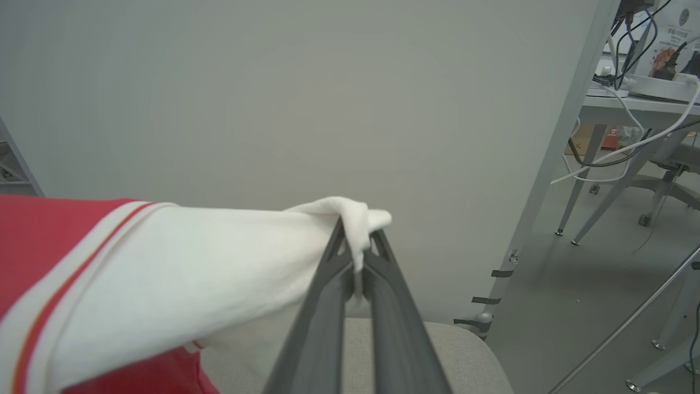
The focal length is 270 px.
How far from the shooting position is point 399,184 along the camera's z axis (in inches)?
21.75

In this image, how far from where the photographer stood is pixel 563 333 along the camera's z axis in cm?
99.3

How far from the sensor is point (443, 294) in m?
0.69

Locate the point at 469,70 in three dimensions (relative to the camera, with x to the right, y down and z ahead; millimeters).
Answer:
(195, -207, 439)

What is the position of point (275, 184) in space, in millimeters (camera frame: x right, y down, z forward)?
(-159, -27, 585)

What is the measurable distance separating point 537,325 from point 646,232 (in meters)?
1.21

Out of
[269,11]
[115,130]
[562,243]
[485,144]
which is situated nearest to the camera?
[269,11]

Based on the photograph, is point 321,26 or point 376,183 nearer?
point 321,26

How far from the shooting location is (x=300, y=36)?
1.449 ft

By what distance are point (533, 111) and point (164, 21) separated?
2.141ft

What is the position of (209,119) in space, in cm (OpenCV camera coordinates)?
(-27.5, -15.1, 52.7)

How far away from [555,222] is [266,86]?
181.3 cm

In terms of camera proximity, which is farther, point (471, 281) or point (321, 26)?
point (471, 281)

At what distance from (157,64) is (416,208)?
568mm

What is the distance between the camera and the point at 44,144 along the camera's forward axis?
1.966 ft

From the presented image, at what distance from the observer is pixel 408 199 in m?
0.57

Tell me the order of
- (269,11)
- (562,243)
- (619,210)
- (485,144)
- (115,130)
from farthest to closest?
(619,210), (562,243), (115,130), (485,144), (269,11)

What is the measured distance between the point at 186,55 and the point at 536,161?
2.186 feet

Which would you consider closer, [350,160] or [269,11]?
[269,11]

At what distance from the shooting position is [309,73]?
469mm

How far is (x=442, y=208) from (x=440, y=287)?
0.23 metres

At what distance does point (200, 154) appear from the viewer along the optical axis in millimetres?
566

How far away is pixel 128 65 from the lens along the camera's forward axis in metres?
0.49
